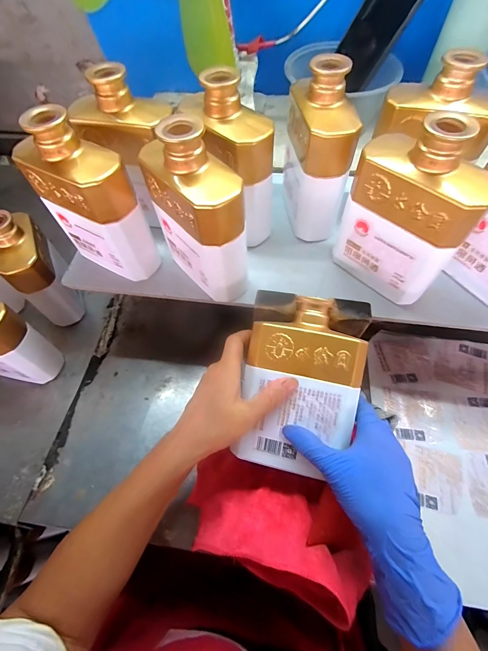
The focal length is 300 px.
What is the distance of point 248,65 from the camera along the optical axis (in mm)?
475

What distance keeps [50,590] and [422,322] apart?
42.9 cm

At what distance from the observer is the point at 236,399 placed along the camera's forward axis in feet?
0.901

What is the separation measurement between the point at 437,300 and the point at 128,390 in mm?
407

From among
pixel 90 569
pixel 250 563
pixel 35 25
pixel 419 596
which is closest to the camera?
pixel 419 596

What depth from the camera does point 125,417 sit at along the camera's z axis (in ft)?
1.317

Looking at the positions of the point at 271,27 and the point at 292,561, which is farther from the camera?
the point at 271,27

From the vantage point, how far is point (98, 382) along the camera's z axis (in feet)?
1.431

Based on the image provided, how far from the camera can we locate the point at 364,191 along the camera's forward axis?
27.9 centimetres

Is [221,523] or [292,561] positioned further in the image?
[221,523]

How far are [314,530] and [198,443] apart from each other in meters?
0.126

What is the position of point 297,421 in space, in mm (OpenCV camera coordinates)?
(50, 90, 282)

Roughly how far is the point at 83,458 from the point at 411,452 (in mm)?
406

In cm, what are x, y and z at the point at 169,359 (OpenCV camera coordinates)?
(-11.0, 5.0, 44.6)

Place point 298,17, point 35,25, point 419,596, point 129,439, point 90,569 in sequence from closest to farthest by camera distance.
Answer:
point 419,596, point 90,569, point 129,439, point 298,17, point 35,25

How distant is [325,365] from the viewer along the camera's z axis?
11.00 inches

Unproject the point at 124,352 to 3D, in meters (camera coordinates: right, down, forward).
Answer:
(-0.182, 0.041, 0.461)

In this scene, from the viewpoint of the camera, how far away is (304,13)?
17.46 inches

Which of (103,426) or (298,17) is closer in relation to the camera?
(103,426)

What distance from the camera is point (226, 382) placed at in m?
0.284

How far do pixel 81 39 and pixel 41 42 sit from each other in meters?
0.093

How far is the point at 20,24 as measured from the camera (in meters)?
0.511

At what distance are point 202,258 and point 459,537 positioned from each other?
0.405 m
